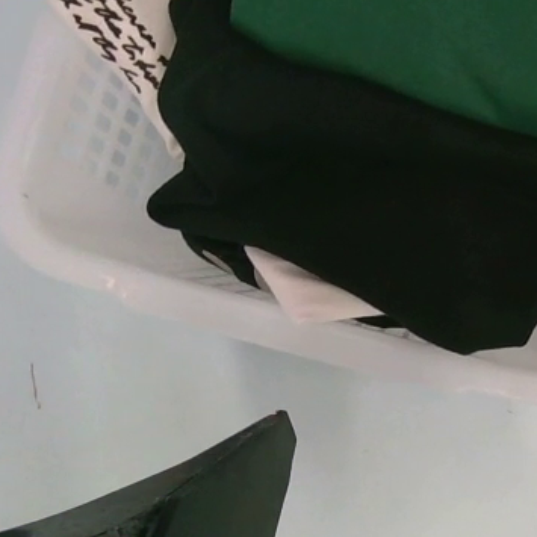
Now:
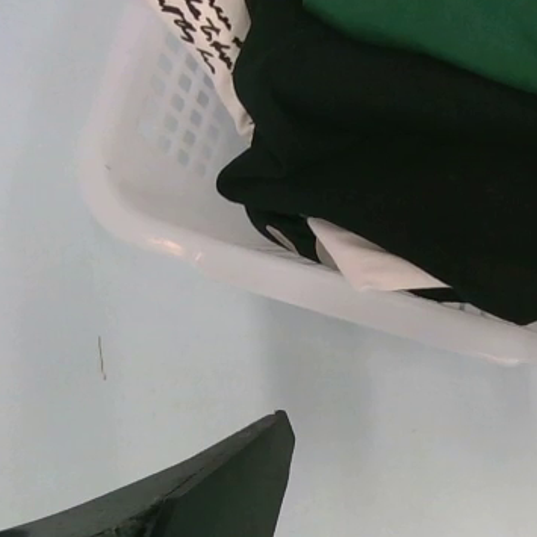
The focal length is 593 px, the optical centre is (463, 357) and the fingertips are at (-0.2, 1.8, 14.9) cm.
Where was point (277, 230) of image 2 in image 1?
[214, 255]
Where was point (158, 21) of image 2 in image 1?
[75, 39]
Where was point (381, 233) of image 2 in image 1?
[320, 263]
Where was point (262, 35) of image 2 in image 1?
[189, 54]
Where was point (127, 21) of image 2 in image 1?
[41, 39]
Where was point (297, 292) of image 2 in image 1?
[233, 325]
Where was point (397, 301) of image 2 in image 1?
[338, 331]
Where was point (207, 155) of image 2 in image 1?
[140, 176]
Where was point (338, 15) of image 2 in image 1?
[268, 35]
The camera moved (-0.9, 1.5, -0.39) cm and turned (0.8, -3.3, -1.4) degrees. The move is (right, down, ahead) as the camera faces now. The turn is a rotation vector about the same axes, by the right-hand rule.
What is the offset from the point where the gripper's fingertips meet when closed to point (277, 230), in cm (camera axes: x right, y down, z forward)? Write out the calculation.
In image 1: (214, 255)
Lens distortion: small
With the camera's turn undone = (214, 255) rotated by (-0.8, 3.3, 1.4) degrees = (256, 260)
Parallax in y = 260 − 230 = 30 px
Pixels from centre = 260 − 357 = -97 px
Depth = (focal length × move down − pixels from centre × move ahead) / parallax = (593 × 1.5 − (-97) × (-0.39)) / 30 = (889.5 − 37.83) / 30 = 851.67 / 30 = 28.4 cm
Right of the camera = (x − centre x) × depth / focal length = (277 − 463) × 28.4 / 593 = -8.9 cm
Down from the camera = (y − centre y) × depth / focal length = (230 − 357) × 28.4 / 593 = -6.1 cm
Offset = (right, down, depth) − fingertips = (-8.9, -6.1, 28.4) − (-0.2, 1.8, 14.9) = (-8.7, -7.9, 13.5) cm
Would closing now pinch that exact spot? no
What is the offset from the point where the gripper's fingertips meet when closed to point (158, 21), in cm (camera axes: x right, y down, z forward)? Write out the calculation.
In image 1: (75, 39)
Lens distortion: small
With the camera's turn undone = (75, 39) rotated by (-0.8, 3.3, 1.4) degrees = (132, 52)
Parallax in y = 52 − 21 = 31 px
Pixels from centre = 52 − 357 = -305 px
Depth = (focal length × move down − pixels from centre × move ahead) / parallax = (593 × 1.5 − (-305) × (-0.39)) / 31 = (889.5 − 118.95) / 31 = 770.55 / 31 = 24.9 cm
Right of the camera ≈ -13.0 cm
Down from the camera ≈ -14.3 cm
Offset = (right, down, depth) − fingertips = (-13.0, -14.3, 24.9) − (-0.2, 1.8, 14.9) = (-12.8, -16.1, 10.0) cm
Would closing now pinch that exact spot? no
